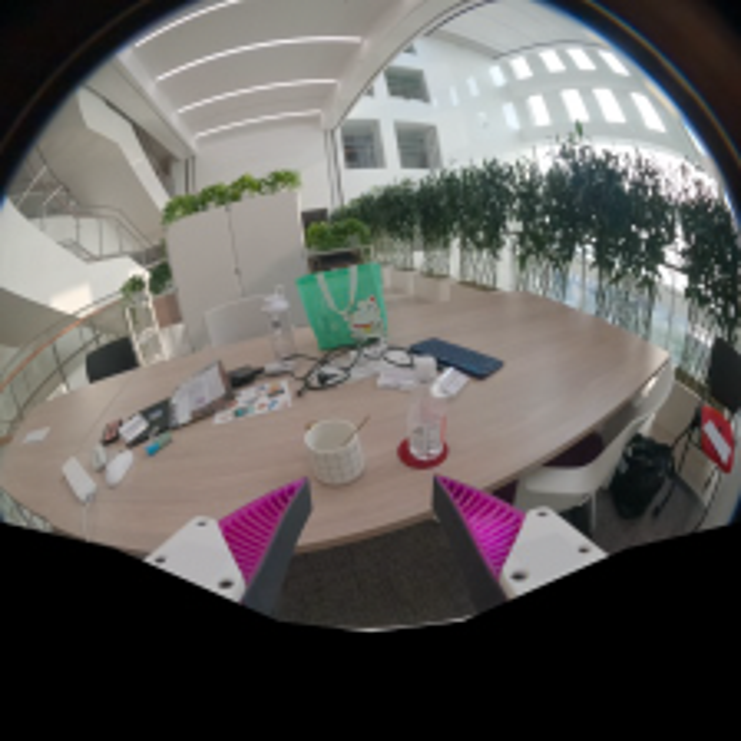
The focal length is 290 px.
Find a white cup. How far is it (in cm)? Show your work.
Pixel: (335, 464)
Edges: (309, 458), (357, 446)
Apparent size = sqrt((357 - 309)^2 + (458 - 446)^2) = 49 px
Actual size ≈ 7.6 cm
Distance = focal length * actual size / apparent size = 290 * 7.6 / 49 = 45.0 cm
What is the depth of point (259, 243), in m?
2.688
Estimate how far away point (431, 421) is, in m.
0.438
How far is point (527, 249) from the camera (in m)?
2.309
